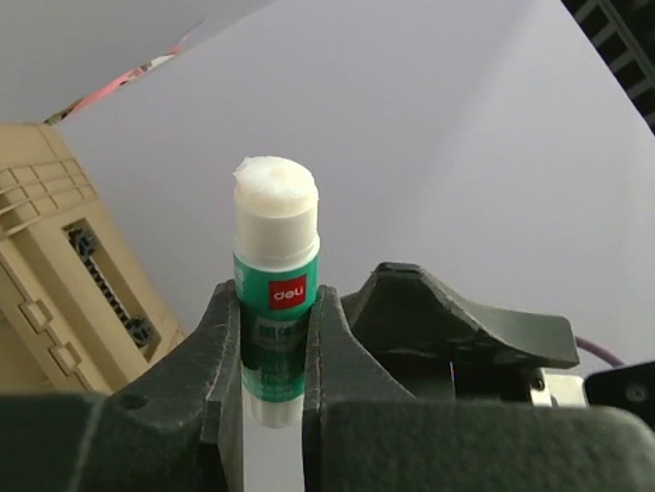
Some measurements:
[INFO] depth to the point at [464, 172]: 32.1 inches
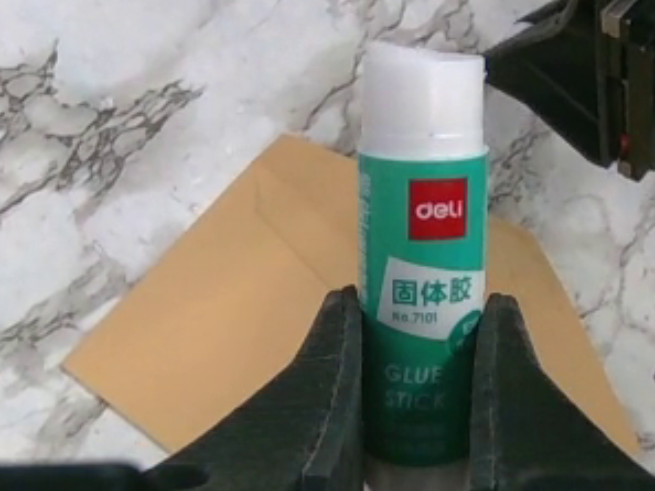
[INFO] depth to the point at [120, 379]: 13.4 inches
